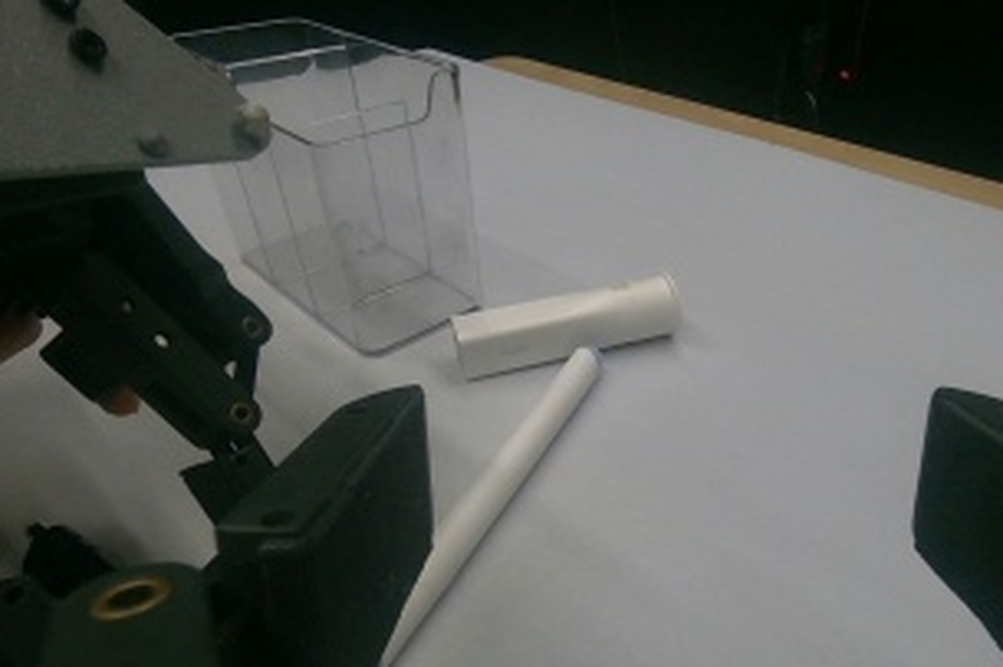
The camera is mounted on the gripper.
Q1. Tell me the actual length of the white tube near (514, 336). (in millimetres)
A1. Around 88 mm, longest side.

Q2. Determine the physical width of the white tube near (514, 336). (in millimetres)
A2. My estimate is 20 mm.

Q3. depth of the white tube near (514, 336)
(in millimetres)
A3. The camera is 270 mm from the white tube near (514, 336).

